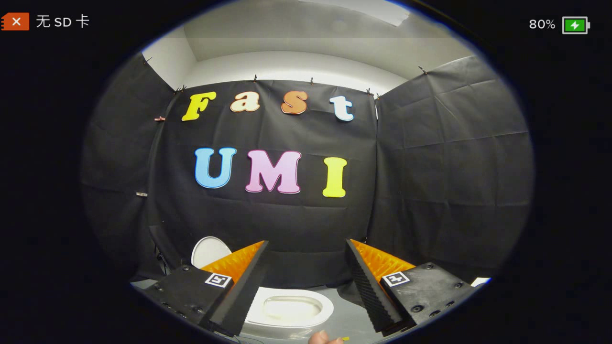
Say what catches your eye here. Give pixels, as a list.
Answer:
- pale grey floor [346,317]
- small white toilet [287,311]
- white rounded panel [210,250]

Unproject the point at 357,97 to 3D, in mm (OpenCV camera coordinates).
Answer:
(434, -813, 1192)

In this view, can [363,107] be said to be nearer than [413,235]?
No

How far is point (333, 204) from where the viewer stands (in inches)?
41.92

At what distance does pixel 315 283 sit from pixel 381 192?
3.404ft

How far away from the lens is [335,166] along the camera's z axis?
1.088 metres

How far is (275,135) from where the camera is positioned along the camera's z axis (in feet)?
3.422

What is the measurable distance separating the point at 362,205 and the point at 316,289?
3.242 feet

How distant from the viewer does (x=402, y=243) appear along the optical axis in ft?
2.574

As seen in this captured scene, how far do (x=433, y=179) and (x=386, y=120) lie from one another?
2.237 feet

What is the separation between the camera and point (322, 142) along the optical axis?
43.08 inches

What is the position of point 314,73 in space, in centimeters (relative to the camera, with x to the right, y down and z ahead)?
(5.2, -154.9, 161.7)

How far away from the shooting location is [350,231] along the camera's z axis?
107.0 cm

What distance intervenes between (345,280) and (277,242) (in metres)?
0.776

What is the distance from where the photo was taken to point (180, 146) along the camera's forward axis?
0.879 m

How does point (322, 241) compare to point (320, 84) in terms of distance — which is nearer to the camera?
point (322, 241)

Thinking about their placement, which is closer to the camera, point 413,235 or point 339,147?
point 413,235

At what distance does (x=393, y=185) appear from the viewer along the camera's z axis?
0.967m
